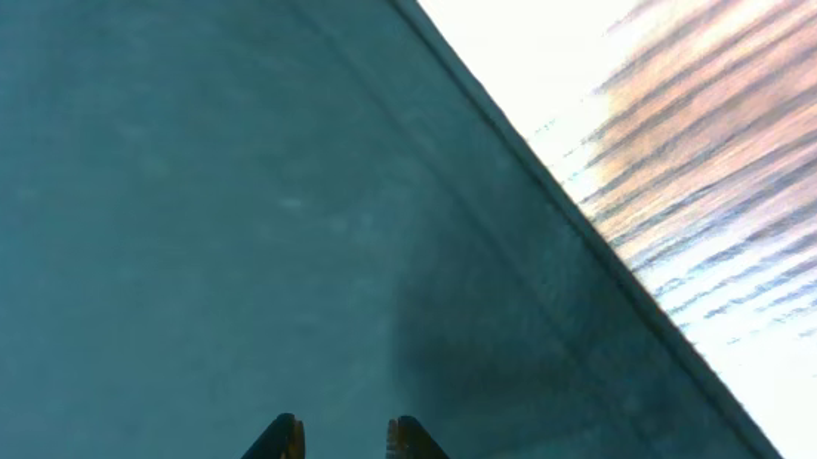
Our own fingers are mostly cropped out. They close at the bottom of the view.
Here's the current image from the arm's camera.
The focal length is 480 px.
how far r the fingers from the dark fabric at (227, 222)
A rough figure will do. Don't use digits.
Eighty-two millimetres.
